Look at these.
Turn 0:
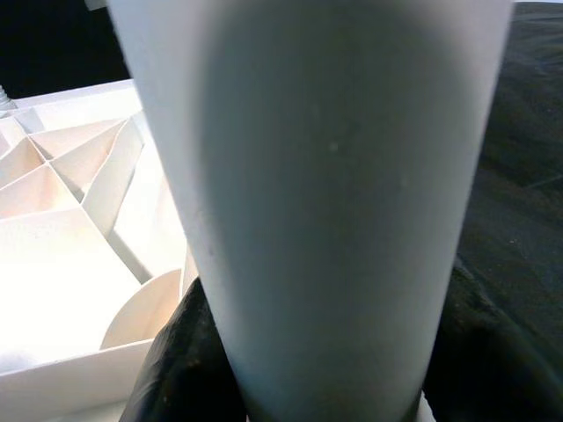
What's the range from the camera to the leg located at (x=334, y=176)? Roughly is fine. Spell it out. five centimetres
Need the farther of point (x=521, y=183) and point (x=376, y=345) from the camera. point (x=521, y=183)
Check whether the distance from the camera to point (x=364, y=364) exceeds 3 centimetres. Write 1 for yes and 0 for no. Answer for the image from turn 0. 1
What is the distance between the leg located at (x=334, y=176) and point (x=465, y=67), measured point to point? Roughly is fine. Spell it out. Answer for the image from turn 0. two centimetres
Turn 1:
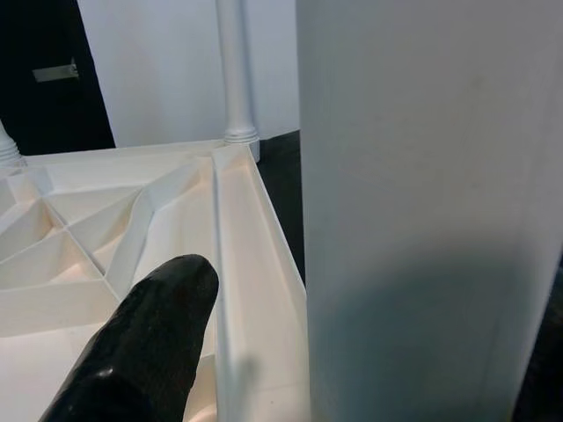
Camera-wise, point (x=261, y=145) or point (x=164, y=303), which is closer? point (x=164, y=303)
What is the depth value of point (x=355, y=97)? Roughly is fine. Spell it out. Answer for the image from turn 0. four centimetres
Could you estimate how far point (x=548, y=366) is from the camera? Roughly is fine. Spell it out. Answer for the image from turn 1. six centimetres
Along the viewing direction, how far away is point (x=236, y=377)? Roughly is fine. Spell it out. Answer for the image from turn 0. six centimetres
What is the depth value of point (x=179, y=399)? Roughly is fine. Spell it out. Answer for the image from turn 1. seven centimetres
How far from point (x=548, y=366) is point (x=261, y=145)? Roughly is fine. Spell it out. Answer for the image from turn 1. fifty-two centimetres
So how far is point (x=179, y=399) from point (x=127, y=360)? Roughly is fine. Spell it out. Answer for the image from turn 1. two centimetres
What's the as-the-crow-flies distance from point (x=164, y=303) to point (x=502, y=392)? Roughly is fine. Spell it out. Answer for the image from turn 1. seven centimetres
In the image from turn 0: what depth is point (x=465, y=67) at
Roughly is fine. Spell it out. four centimetres
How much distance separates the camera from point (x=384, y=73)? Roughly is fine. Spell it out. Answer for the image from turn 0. four centimetres
